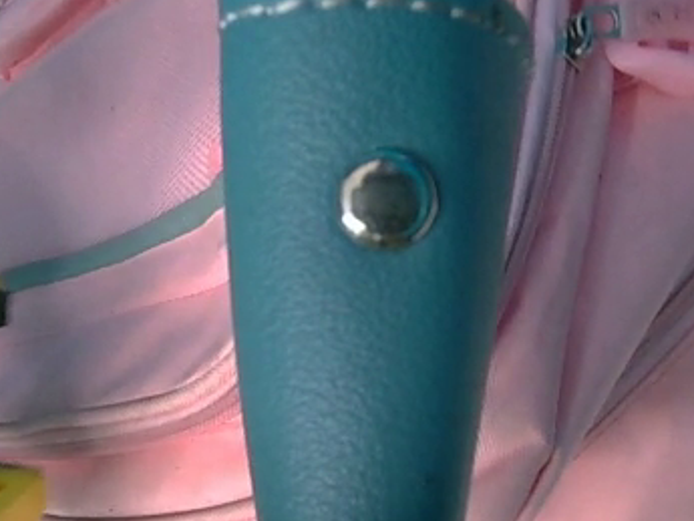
When you look at this picture and think about how far things are from the camera, which would you say is nearer, the spot at column 27, row 254 or the spot at column 495, row 395? Answer in a sentence. -> In the depth comparison of the spot at column 27, row 254 and the spot at column 495, row 395, the closer one is the spot at column 495, row 395.
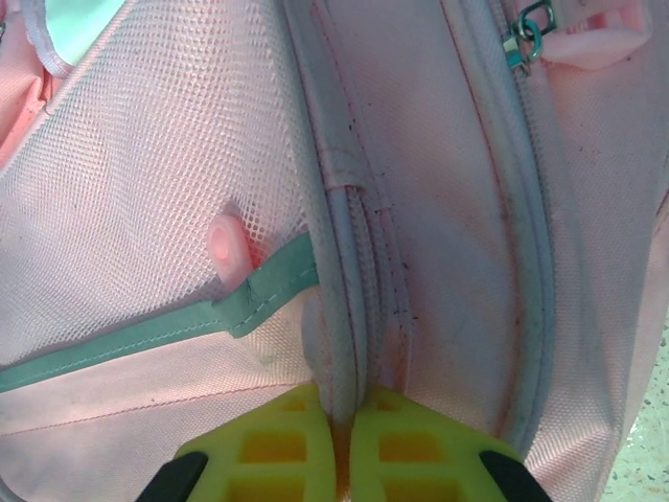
When you look at this picture and think about how far things are from the camera, which would you say is nearer, the spot at column 376, row 424 or the spot at column 490, row 199? Answer in a sentence. -> In the depth comparison of the spot at column 376, row 424 and the spot at column 490, row 199, the closer one is the spot at column 376, row 424.
